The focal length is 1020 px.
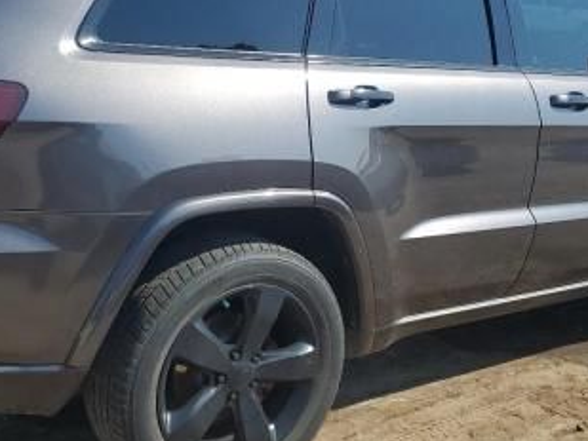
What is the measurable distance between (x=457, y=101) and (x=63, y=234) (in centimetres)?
153

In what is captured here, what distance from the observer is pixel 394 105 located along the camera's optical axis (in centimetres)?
342

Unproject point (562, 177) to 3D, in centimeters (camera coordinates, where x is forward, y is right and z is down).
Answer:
(403, 106, -17)

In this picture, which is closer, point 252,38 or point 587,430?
point 252,38

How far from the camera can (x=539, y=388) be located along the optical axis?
14.0ft

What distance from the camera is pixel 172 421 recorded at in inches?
123

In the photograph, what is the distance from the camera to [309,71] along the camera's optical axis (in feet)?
10.7

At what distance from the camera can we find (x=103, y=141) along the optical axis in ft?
9.14

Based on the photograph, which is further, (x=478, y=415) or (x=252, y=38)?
(x=478, y=415)

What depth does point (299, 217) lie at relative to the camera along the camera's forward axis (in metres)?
3.33

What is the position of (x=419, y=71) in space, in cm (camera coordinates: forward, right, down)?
(356, 44, -52)

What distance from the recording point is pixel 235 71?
10.1 feet

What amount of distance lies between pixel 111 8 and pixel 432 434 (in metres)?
1.96

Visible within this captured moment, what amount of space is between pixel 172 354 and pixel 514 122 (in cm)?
159

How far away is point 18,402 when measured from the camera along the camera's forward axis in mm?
2915

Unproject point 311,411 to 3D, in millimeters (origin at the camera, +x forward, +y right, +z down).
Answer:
(3397, 58, 632)

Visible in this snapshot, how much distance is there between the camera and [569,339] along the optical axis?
4909mm

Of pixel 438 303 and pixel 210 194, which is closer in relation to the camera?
pixel 210 194

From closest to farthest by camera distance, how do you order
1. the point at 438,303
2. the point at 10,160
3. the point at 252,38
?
1. the point at 10,160
2. the point at 252,38
3. the point at 438,303

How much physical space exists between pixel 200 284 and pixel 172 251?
0.14 m

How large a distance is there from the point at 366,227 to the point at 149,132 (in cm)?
87

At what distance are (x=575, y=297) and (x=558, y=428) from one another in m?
0.69

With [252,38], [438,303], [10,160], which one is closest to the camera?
[10,160]
